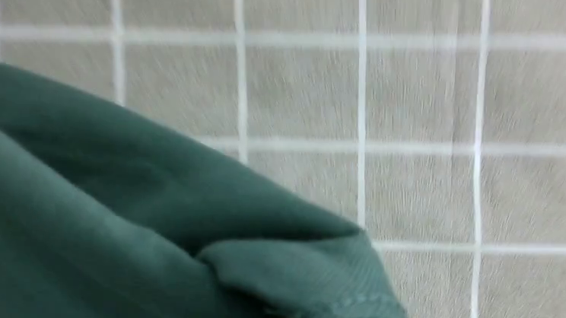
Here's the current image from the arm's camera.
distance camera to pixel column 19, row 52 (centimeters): 25.5
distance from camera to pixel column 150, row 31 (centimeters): 25.3
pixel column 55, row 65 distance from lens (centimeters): 25.5
